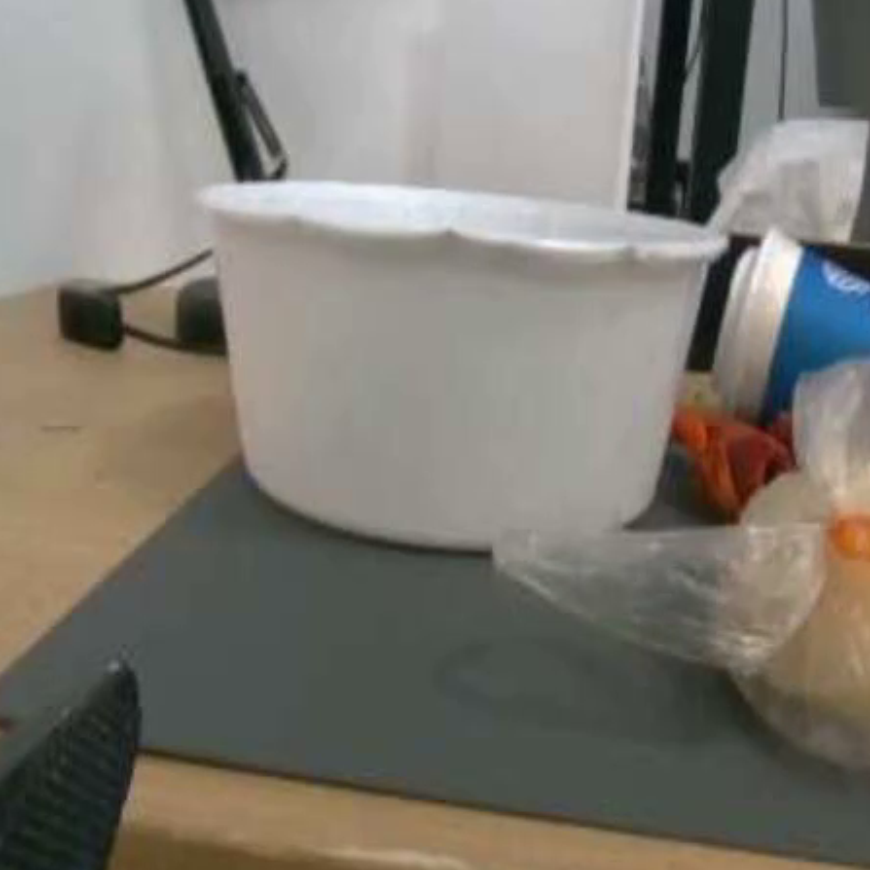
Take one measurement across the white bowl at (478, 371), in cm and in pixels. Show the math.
True size ~ 17.9 cm
Endpoints: (230, 350), (676, 389)
Apparent size = sqrt((676 - 230)**2 + (389 - 350)**2) = 448 px
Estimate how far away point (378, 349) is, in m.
0.34
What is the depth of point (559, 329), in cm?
33.4
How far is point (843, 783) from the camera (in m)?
0.25
